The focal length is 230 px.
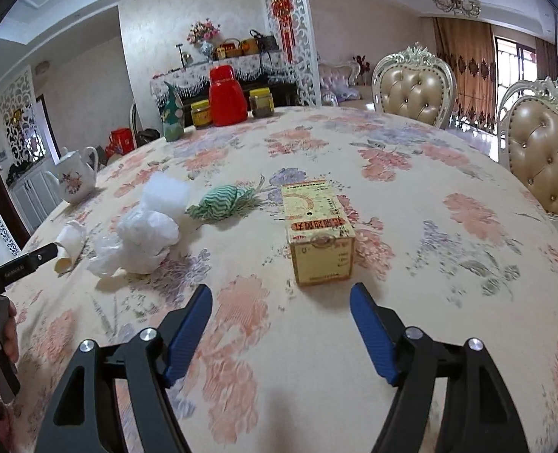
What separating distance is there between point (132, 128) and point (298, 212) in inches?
115.28

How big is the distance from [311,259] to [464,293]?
0.486 ft

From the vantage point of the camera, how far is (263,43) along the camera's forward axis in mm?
2119

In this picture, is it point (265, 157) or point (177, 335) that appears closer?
point (177, 335)

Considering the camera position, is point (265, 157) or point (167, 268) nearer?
point (167, 268)

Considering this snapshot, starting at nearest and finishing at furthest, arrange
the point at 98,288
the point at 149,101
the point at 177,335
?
the point at 177,335 < the point at 98,288 < the point at 149,101

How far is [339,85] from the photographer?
277.6 centimetres

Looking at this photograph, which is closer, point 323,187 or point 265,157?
point 323,187

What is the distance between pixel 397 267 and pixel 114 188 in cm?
64.4

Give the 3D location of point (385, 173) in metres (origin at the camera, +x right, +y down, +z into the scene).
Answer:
(0.174, -0.088, 0.346)

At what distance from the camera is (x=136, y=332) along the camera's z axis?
0.173m

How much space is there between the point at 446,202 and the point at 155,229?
1.203 feet

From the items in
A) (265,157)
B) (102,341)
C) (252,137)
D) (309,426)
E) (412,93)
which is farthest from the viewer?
(412,93)

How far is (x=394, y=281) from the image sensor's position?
185mm

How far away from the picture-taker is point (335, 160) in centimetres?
40.7

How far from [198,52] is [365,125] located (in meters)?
2.539

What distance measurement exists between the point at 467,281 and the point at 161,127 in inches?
112.54

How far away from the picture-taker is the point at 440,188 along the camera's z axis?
11.47 inches

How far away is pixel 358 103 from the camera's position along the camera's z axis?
2.589m

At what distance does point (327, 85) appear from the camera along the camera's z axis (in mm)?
2715

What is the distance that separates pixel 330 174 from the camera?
0.363 meters

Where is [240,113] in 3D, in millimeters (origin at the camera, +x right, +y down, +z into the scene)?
(-145, -420, 783)

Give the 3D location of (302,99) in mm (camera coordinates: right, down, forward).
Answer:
(263, -1473, 2406)
